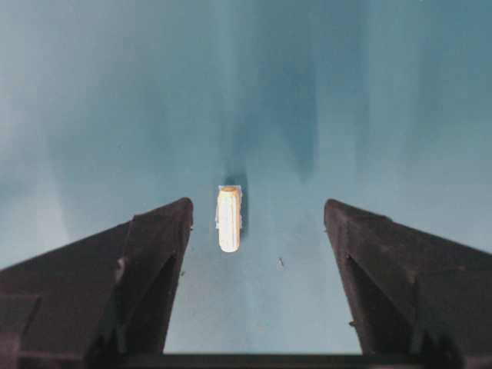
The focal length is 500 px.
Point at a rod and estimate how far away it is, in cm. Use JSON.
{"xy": [228, 219], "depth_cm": 18.3}
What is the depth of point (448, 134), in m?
0.179
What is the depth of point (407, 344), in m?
0.117
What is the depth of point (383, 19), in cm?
16.7
